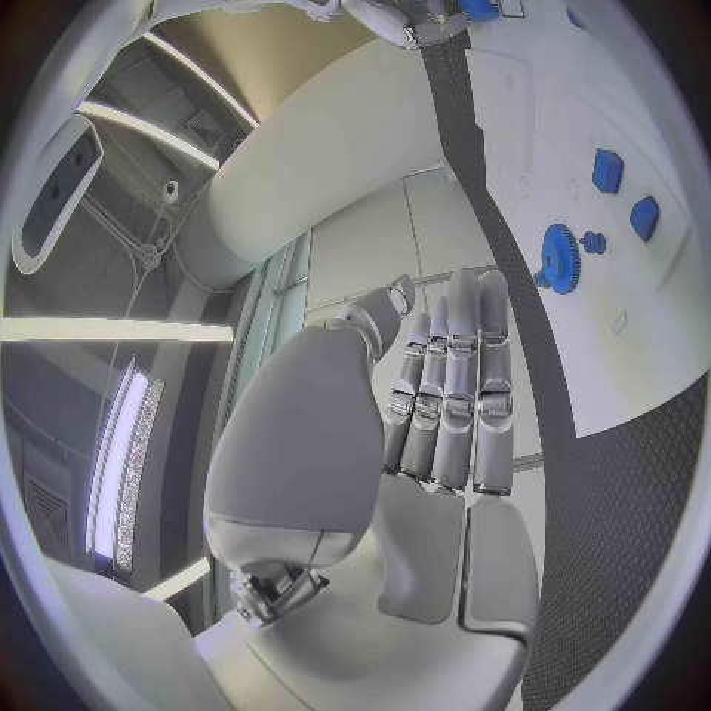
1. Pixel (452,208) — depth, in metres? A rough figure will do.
Approx. 1.21 metres.
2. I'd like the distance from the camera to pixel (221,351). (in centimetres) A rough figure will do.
Approx. 132 centimetres.
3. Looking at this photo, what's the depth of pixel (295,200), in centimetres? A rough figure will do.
Approx. 119 centimetres.
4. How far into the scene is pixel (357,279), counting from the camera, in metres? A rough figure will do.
Approx. 1.34 metres.
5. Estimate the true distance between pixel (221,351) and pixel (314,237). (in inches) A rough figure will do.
Approx. 44 inches.
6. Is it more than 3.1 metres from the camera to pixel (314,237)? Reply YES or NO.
NO.
